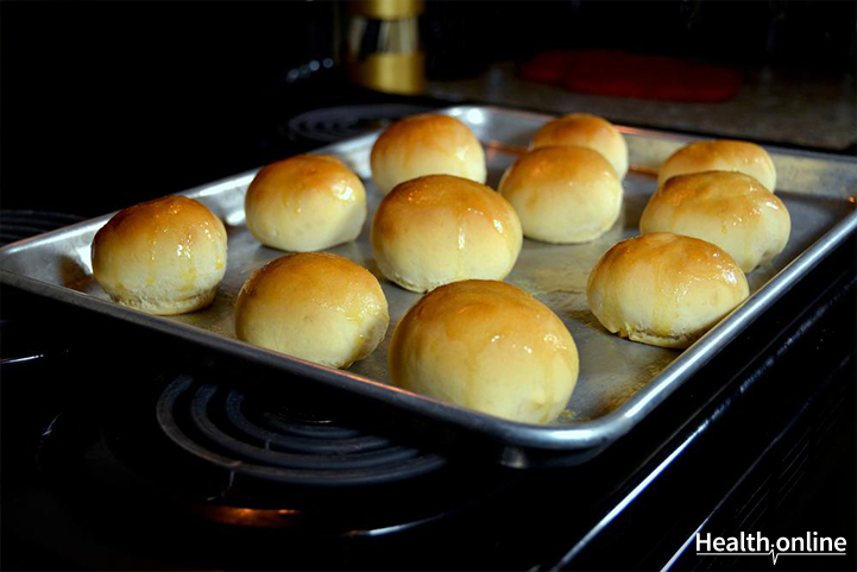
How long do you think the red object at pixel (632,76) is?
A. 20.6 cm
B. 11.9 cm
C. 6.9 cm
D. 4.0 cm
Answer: A
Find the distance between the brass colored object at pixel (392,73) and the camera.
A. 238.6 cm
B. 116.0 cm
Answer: B
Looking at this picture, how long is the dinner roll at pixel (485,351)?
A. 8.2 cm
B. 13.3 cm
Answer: A
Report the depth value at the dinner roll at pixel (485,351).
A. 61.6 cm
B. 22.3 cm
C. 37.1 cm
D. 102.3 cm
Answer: A
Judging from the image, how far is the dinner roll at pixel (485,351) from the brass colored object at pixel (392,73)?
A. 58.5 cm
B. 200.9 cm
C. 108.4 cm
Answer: A
